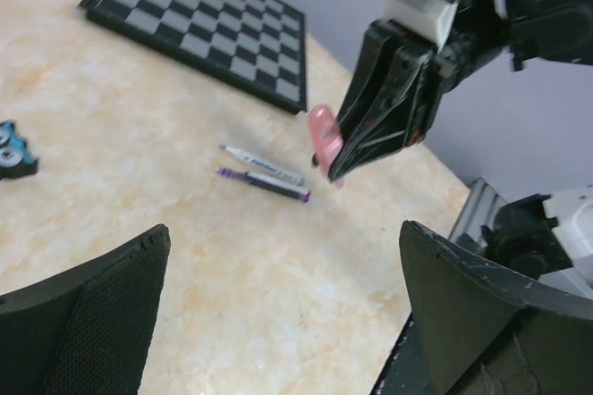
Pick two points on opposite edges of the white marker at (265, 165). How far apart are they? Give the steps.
Physical size ≈ 11.0 cm
Endpoints: (221, 145), (303, 183)
Size in the image = √((303 - 221)² + (183 - 145)²) = 90 px
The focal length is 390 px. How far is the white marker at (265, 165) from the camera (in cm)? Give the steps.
Depth = focal length × physical size / size in the image = 390 × 11.0 / 90 = 47.7 cm
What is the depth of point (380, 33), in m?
0.30
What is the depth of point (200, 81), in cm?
51.5
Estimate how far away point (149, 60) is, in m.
0.49
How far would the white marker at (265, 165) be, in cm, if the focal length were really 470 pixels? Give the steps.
Depth = focal length × physical size / size in the image = 470 × 11.0 / 90 = 57.4 cm
